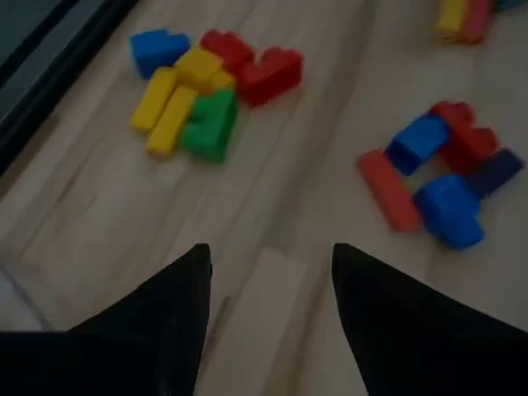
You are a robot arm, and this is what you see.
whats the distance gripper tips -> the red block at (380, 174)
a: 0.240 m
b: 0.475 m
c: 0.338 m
a: 0.240 m
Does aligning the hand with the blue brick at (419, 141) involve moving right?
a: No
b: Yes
b: Yes
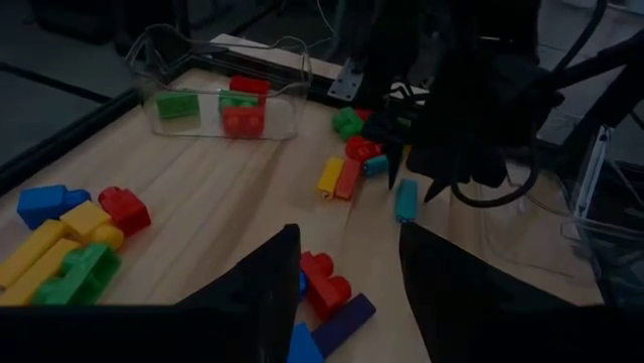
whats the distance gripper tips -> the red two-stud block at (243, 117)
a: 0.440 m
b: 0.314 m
a: 0.440 m
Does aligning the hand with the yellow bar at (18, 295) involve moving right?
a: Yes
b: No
b: No
